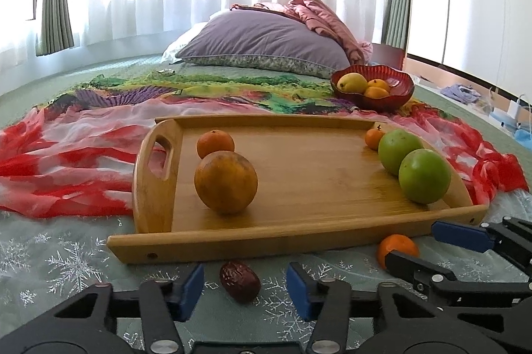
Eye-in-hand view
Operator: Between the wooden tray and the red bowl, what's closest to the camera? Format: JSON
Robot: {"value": "wooden tray"}
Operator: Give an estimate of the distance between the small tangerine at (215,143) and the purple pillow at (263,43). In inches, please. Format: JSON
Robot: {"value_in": 31.4}
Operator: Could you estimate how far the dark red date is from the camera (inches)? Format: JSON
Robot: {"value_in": 6.5}
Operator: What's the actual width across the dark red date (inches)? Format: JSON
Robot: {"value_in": 0.8}
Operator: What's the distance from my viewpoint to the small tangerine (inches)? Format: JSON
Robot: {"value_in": 11.0}
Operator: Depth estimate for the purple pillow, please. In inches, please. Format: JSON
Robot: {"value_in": 34.7}
